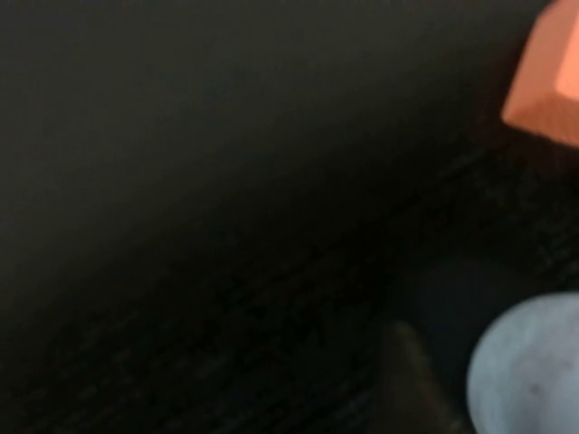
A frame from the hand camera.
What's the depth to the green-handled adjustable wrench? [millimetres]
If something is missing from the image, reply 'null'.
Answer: null
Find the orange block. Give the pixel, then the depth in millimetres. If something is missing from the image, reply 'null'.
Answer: (x=551, y=81), 159 millimetres
